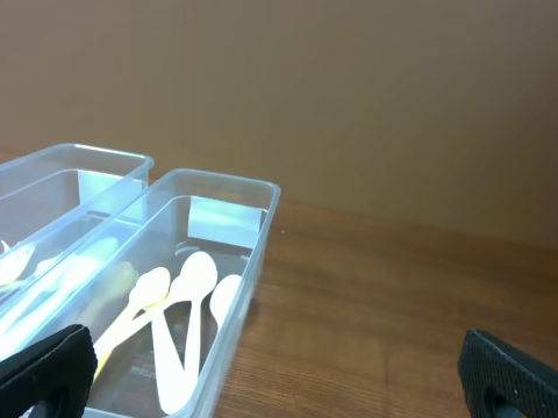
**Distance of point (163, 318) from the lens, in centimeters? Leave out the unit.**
33.8

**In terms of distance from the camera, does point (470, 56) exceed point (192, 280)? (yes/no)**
Yes.

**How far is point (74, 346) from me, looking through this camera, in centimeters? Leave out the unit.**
8.6

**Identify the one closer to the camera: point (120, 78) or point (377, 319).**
point (377, 319)

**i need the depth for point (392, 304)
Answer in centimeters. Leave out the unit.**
42.1

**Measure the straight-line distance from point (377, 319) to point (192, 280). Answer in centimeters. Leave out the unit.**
19.6

